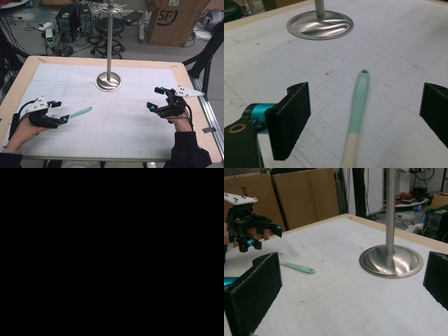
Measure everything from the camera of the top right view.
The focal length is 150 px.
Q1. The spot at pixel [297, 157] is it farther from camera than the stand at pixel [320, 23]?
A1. no

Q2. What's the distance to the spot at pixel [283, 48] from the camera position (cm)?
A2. It's about 28.5 centimetres away.

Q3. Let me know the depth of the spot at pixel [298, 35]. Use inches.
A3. Close to 12.2 inches.

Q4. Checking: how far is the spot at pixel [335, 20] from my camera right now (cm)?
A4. Approximately 35.2 centimetres.

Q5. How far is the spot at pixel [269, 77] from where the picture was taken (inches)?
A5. The depth is 9.0 inches.

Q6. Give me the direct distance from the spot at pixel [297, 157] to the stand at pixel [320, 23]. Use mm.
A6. Roughly 278 millimetres.

